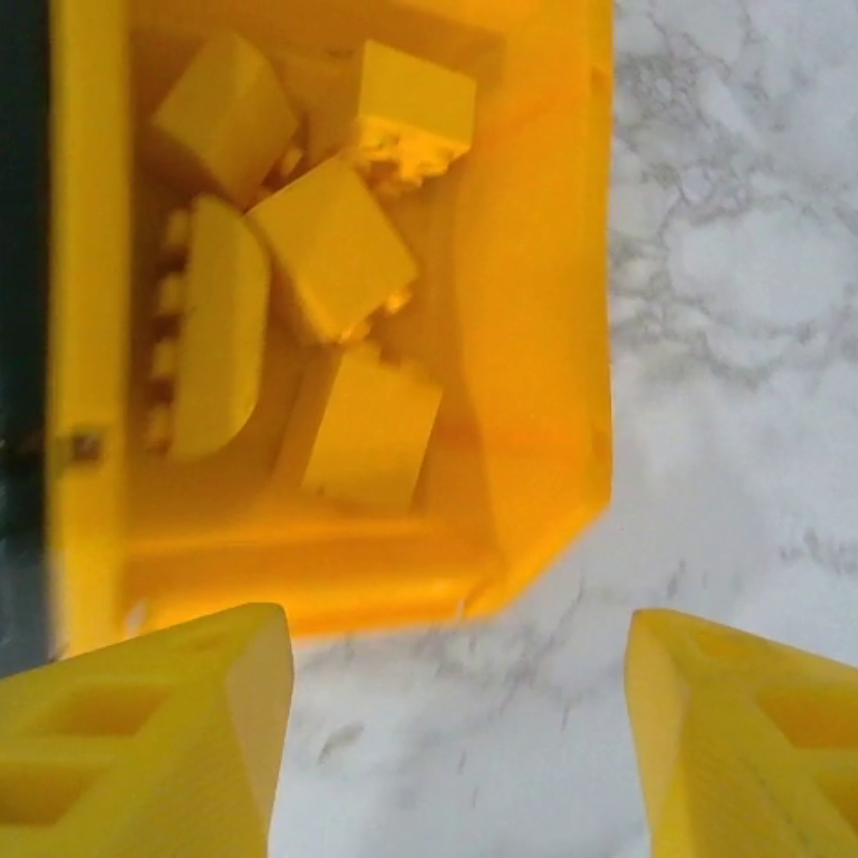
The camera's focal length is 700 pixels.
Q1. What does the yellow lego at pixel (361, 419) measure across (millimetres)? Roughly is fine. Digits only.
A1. 39

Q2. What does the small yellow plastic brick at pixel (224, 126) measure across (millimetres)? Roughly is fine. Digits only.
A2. 31

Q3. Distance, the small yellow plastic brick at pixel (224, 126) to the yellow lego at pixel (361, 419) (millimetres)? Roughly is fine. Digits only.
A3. 80

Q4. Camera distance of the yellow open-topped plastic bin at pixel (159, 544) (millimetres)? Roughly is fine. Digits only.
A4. 189

